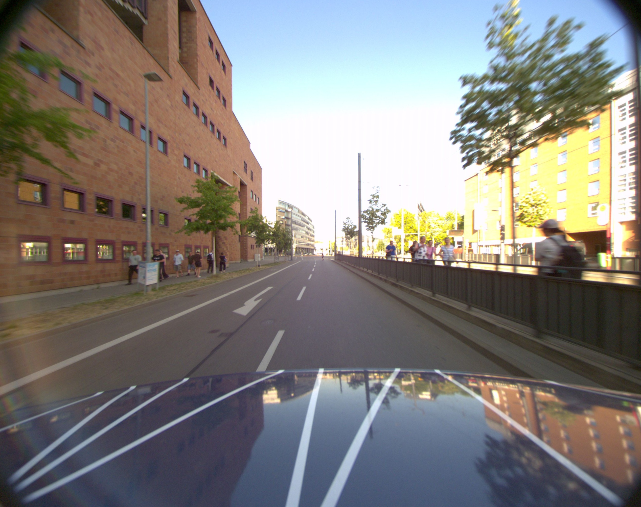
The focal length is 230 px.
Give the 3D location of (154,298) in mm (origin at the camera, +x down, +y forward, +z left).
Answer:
(1648, 8731, 6504)

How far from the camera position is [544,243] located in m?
3.03

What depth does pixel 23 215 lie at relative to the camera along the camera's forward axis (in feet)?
24.0

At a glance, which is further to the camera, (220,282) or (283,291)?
(220,282)

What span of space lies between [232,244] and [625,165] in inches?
1934

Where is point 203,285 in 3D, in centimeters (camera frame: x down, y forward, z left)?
(156, 1191, 626)

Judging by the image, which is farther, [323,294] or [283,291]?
[283,291]

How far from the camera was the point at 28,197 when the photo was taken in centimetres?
944

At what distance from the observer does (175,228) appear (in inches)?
577

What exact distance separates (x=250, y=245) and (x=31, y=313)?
111ft

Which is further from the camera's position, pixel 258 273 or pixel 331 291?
pixel 258 273

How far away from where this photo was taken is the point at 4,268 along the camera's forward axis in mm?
6874

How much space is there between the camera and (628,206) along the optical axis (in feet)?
84.8

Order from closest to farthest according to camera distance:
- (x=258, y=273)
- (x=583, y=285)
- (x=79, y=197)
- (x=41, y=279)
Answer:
(x=583, y=285) → (x=41, y=279) → (x=79, y=197) → (x=258, y=273)

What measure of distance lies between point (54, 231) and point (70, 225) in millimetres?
578

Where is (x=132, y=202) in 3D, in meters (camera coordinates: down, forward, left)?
(-2.71, 11.45, 9.61)

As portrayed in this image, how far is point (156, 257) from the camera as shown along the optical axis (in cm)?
1149

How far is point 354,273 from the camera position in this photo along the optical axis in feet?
51.5

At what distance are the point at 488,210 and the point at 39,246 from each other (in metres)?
61.0

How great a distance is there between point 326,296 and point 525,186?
4843 centimetres

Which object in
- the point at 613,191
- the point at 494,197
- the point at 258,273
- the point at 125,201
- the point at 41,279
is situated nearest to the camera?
the point at 41,279

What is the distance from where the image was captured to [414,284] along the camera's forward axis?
23.1ft

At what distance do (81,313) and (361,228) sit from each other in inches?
652
